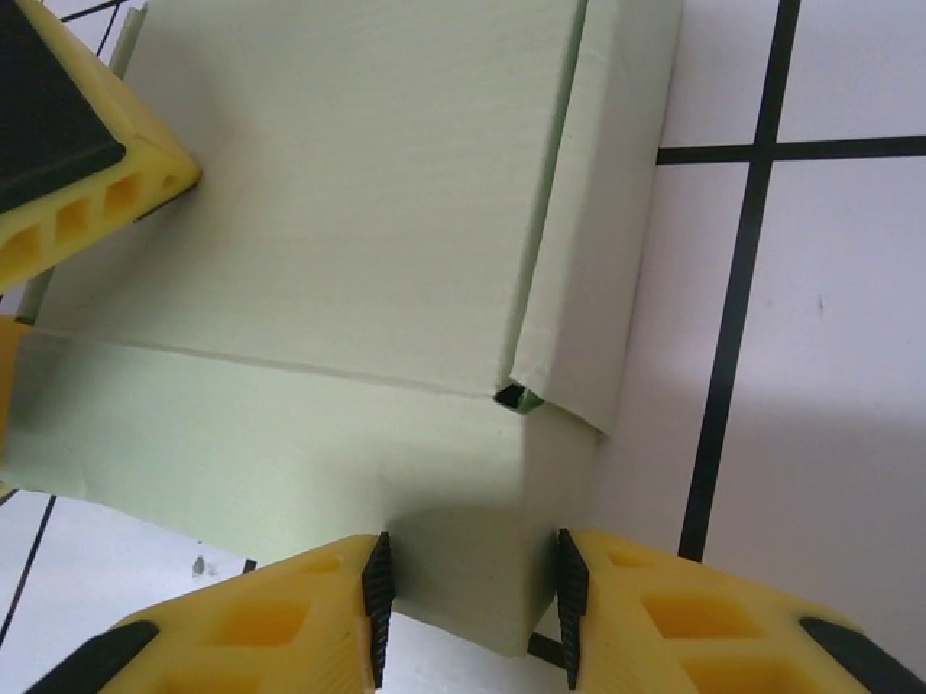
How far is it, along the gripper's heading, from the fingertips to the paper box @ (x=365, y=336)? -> 1.7 centimeters
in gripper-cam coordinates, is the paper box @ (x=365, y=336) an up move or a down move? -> up
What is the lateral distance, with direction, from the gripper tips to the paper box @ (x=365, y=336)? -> left by 1.8 centimeters
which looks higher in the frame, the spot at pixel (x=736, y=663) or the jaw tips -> the jaw tips
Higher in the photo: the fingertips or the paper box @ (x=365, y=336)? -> the paper box @ (x=365, y=336)
